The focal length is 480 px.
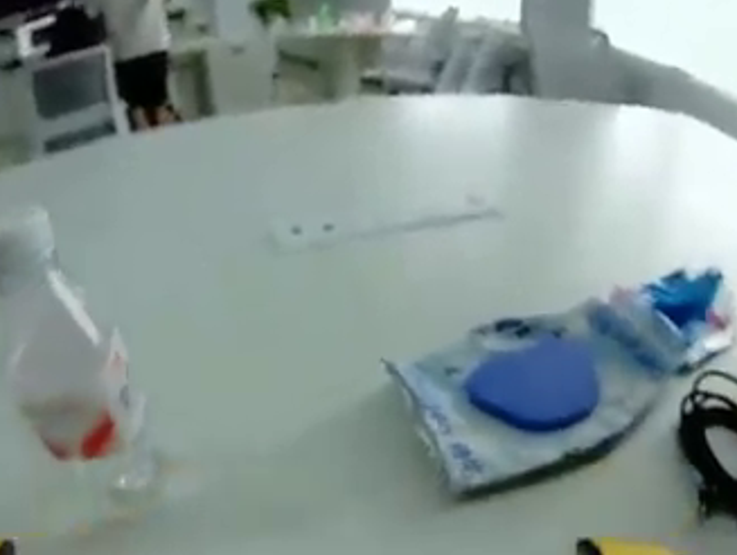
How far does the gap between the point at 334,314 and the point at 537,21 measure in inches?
54.91

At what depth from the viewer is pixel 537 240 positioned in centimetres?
51.3

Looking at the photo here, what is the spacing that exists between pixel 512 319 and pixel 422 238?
0.159 metres

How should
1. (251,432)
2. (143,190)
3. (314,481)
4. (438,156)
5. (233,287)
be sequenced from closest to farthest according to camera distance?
(314,481) < (251,432) < (233,287) < (143,190) < (438,156)

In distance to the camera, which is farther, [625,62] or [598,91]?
[625,62]

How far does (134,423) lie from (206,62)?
3.042 metres

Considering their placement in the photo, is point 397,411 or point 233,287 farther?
point 233,287

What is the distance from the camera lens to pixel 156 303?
0.388 metres

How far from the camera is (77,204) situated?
1.897 ft

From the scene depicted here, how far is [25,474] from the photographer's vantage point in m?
0.228

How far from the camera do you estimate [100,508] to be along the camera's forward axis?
0.717ft

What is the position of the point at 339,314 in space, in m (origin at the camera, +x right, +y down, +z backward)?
(-0.023, 0.030, -0.384)

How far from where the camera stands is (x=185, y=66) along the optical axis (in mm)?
2780

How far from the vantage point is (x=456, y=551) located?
21.8 cm

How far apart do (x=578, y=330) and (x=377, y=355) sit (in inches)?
6.54

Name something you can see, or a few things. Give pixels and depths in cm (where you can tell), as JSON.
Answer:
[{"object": "flat packet", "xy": [524, 389], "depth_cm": 30.5}, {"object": "blue wrapper", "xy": [679, 301], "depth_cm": 36.9}, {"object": "white table", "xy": [454, 301], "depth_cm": 40.6}, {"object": "clear bottle", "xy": [66, 371]}, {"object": "thin strip", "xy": [384, 224], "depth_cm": 52.1}, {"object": "coiled black cable", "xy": [729, 445]}]

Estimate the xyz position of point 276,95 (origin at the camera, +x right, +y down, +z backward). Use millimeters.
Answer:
(-609, -1302, -3187)

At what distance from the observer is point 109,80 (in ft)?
6.092
